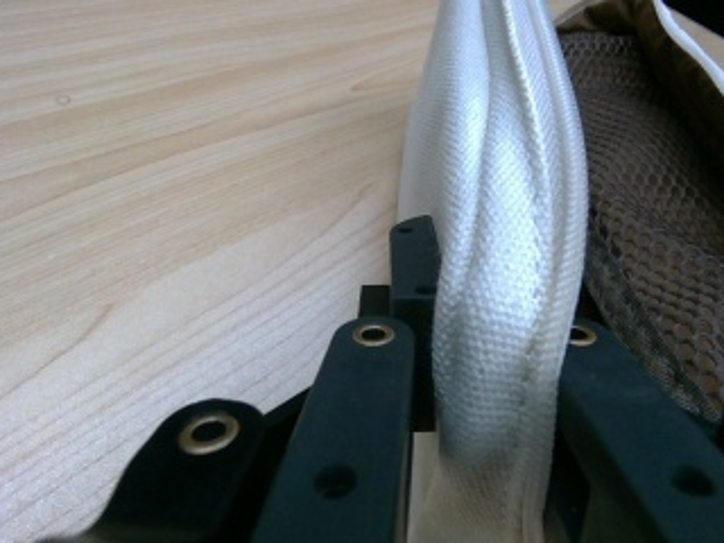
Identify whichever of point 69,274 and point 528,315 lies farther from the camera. Point 69,274 is more distant.
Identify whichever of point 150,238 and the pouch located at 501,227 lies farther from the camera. Point 150,238 is more distant.
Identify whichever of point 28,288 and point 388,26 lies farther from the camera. Point 388,26 is more distant.
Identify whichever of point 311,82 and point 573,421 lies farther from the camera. Point 311,82 is more distant.
